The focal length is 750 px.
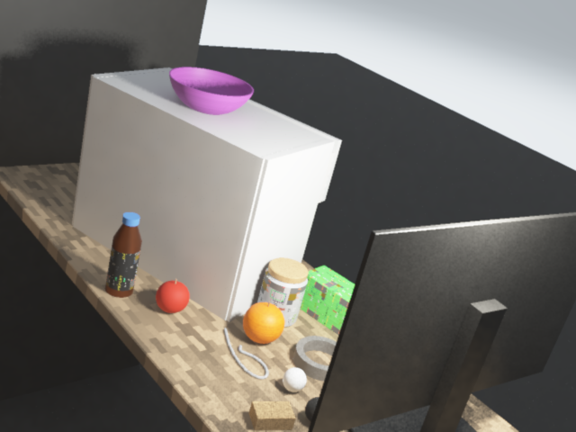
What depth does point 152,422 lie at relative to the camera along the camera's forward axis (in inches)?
84.67

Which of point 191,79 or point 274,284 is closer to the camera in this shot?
point 274,284

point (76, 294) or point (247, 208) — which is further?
point (76, 294)

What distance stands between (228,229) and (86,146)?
14.79 inches

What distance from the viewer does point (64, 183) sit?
176.3 centimetres

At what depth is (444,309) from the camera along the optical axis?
1054mm

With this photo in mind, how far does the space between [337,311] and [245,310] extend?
17.9cm

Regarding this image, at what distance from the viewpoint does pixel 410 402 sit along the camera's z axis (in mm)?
1127

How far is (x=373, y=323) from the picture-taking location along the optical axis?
3.206 feet

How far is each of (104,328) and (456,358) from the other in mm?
1357

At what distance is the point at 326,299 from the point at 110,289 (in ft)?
1.34

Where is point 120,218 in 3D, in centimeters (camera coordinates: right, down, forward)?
(-33.7, 0.5, 149.9)

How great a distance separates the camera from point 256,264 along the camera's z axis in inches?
54.72

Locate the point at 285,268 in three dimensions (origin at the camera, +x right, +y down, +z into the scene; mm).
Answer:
(-4, 99, 1401)

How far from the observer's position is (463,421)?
1277 millimetres

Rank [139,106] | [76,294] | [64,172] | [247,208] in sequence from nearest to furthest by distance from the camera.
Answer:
[247,208] < [139,106] < [64,172] < [76,294]

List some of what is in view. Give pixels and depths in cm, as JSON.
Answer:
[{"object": "ball", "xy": [294, 380], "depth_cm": 123.5}, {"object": "bowl", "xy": [210, 85], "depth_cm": 149.2}, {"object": "box", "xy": [272, 416], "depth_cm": 115.1}]

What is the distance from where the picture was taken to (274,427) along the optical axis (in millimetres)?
1157
